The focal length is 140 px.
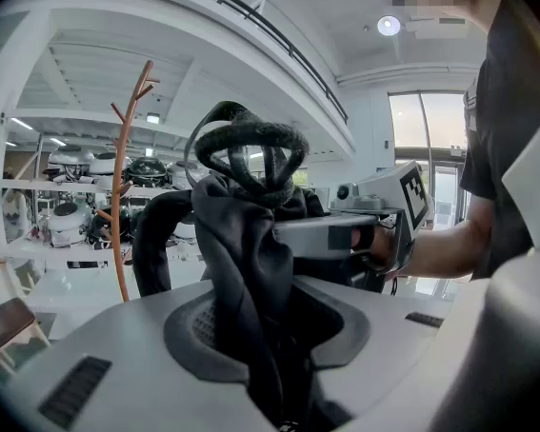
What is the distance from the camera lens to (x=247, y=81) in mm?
1338

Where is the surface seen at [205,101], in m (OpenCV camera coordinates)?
(-1.090, -1.925, 1.870)

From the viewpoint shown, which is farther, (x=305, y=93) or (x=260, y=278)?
(x=305, y=93)

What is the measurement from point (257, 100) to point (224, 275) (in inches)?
101.75

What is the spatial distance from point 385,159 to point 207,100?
4521mm

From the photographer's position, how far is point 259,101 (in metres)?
1.897

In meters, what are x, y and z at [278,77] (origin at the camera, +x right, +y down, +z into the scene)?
(0.112, -1.626, 1.266)

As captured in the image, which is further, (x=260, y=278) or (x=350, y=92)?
(x=350, y=92)

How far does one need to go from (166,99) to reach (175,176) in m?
2.088

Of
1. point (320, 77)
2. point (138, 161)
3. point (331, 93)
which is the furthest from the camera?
point (331, 93)

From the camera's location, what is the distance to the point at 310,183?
4577 millimetres

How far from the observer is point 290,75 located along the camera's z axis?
137.4 cm

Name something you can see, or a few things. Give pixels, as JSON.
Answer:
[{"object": "thin branched pole", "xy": [117, 191]}]

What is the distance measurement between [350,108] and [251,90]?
3.666 meters

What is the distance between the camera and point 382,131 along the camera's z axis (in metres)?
3.107

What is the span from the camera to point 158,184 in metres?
0.952

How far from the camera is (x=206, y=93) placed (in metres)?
1.688

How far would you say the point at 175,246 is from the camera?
1.005 meters
